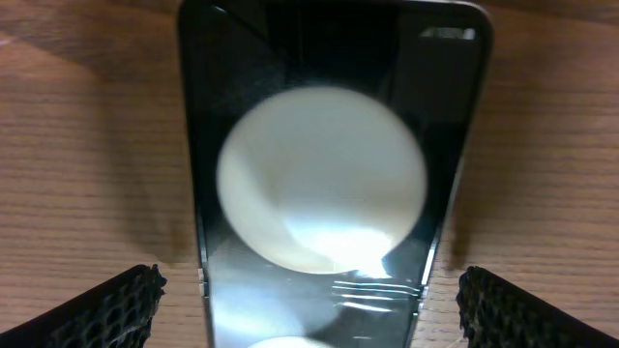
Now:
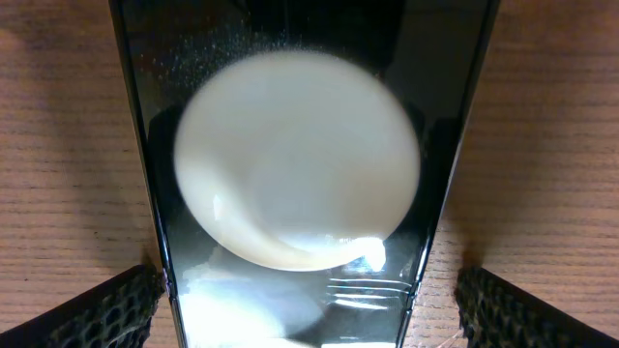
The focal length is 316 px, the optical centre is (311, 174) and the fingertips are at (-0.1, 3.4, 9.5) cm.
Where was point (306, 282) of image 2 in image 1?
[323, 285]
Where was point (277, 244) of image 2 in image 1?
[299, 248]
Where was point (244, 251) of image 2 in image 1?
[270, 254]
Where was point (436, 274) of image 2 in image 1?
[441, 280]
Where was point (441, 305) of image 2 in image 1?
[446, 310]
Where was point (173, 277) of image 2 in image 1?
[206, 277]
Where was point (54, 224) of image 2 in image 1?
[105, 228]
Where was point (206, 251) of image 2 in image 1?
[237, 253]
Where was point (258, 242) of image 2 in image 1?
[283, 246]
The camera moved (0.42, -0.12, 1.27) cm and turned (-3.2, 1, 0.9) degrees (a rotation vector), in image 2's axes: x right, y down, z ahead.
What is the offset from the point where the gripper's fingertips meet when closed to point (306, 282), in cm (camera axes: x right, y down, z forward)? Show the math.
Same point in image 1: (323, 285)
Lens distortion: small
Corrected for the turn = (323, 285) rotated by (3.2, -1, -0.9) degrees = (319, 265)
Shift in y = 265 - 282 = -17 px
Pixels from centre = 265 - 174 = 91 px
Depth = (focal length · move down - pixels from centre · move ahead) / shift = (316 · (-0.12) - 91 · 1.27) / (-17) = (-37.92 - 115.57) / (-17) = -153.49 / (-17) = 9.0 cm
Right of the camera = (x - centre x) · depth / focal length = (306 - 311) · 9.0 / 316 = -0.1 cm
Down from the camera = (y - centre y) · depth / focal length = (282 - 174) · 9.0 / 316 = 3.1 cm
From the fingertips = (right, down, depth) - fingertips = (-0.1, 3.1, 9.0) - (-0.1, 3.4, 9.5) = (0.0, -0.3, -0.5) cm
Between the fingers? yes
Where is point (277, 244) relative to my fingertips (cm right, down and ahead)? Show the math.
Same point in image 1: (299, 248)
Lens distortion: small
Corrected for the turn = (299, 248) rotated by (3.2, -1, -0.9) degrees = (295, 230)
Shift in x = 295 - 277 = 18 px
Pixels from centre = 295 - 311 = -16 px
Depth = (focal length · move right - pixels from centre · move ahead) / shift = (316 · 0.42 - (-16) · 1.27) / 18 = (132.72 - (-20.32)) / 18 = 153.04 / 18 = 8.5 cm
Right of the camera = (x - centre x) · depth / focal length = (277 - 311) · 8.5 / 316 = -0.9 cm
Down from the camera = (y - centre y) · depth / focal length = (244 - 174) · 8.5 / 316 = 1.9 cm
From the fingertips = (right, down, depth) - fingertips = (-0.9, 1.9, 8.5) - (-0.1, 3.4, 9.5) = (-0.8, -1.5, -1.0) cm
Between the fingers? maybe
